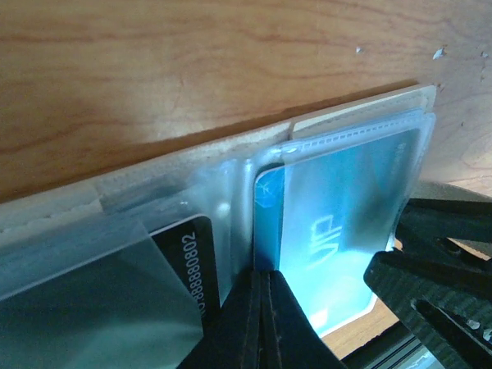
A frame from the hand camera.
Question: teleop check: sideways distance from claw to the black card at (184, 242)?
Answer: left 1.4 centimetres

Question: For this image, determine the depth of the black card at (184, 242).
A: 6.1 centimetres B: 11.0 centimetres
Answer: A

Question: What is the up/down distance the TCP must travel in the tool frame to align with the black card at (184, 242)?
A: down 3.4 centimetres B: up 3.4 centimetres
Answer: B

